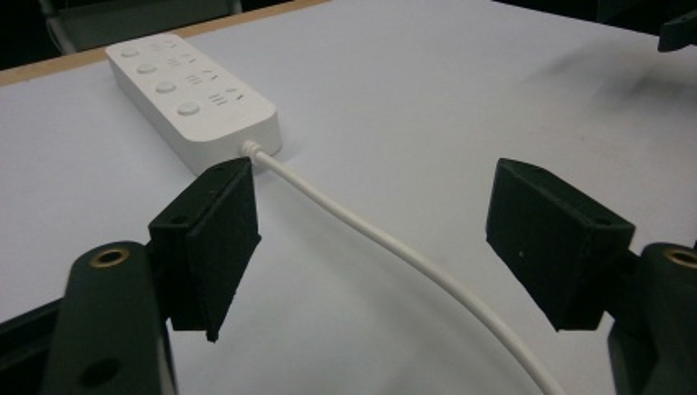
Camera distance of the point at (237, 351), in cm? Round it. 16
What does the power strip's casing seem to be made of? It seems to be made of white plastic.
From the camera, how far is the strip at (193, 99), in cm? Round it. 26
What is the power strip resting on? A white tabletop.
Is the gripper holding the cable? No, its jaws are open.
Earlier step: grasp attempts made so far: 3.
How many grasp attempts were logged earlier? 3 attempts.
What's the depth to the point at (367, 224), in cm? Round it. 18
